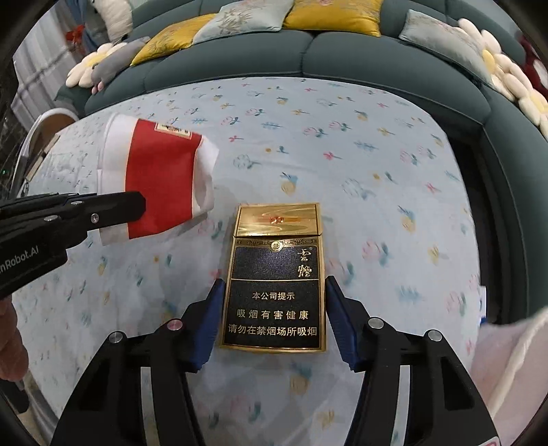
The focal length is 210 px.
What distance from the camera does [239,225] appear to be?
131 mm

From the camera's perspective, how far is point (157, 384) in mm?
43

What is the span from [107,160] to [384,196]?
18.7 centimetres

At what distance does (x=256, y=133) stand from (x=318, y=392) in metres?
0.219

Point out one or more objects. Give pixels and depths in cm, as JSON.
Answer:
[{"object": "gold-and-black cigarette pack", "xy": [274, 274], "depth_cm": 11.0}]

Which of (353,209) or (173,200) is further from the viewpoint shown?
(353,209)

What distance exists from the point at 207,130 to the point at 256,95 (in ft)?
0.284

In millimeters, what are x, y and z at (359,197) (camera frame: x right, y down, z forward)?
(63, -25, 149)

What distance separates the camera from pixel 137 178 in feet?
0.336

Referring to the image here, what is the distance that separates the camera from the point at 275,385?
0.330ft

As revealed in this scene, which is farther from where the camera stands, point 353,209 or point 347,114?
point 347,114

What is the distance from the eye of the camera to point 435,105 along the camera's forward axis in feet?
1.456

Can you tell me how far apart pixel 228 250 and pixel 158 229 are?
0.162ft

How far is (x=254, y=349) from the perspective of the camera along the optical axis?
8.9cm

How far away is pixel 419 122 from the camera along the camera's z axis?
0.189 m

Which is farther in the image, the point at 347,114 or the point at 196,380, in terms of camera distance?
the point at 347,114

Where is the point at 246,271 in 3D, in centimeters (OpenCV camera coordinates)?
(-1.6, 2.2, 11.3)

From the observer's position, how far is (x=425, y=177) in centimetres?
15.2
